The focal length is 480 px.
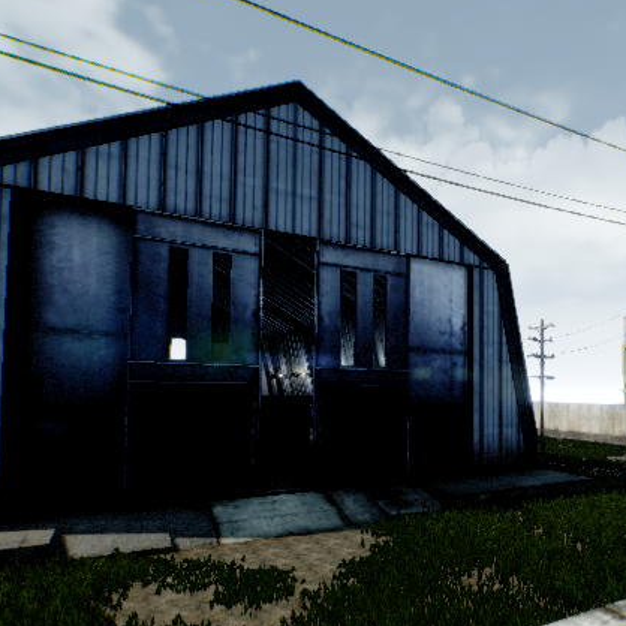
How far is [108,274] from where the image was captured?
18541 mm

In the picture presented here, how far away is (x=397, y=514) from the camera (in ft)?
54.8

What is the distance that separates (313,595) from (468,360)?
1542 centimetres

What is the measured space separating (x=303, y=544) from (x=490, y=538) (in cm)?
587

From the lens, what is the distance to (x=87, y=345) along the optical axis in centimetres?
1793

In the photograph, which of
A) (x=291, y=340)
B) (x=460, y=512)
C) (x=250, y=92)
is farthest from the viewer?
(x=291, y=340)

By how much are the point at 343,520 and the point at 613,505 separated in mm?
10576

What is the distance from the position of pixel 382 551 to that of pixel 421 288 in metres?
13.2

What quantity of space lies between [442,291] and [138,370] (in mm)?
13933

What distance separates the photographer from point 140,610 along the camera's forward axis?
10.4 meters

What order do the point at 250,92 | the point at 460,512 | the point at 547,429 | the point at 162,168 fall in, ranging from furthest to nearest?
the point at 547,429, the point at 250,92, the point at 162,168, the point at 460,512

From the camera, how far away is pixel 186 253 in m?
46.4

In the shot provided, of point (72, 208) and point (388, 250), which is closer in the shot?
point (72, 208)

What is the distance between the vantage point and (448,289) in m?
23.3

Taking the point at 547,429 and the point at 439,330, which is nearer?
the point at 439,330

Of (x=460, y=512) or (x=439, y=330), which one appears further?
(x=439, y=330)

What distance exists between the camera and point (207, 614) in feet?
32.8

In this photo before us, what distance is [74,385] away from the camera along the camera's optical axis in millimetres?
17584

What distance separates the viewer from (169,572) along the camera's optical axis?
480 inches

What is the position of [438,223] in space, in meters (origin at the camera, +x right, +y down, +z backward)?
(6.28, -4.32, -23.61)

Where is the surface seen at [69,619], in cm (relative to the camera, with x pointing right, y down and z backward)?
(-476, 610, -961)

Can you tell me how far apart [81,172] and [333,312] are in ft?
33.3

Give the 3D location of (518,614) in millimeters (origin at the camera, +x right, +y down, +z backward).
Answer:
(4211, 6176, -8703)
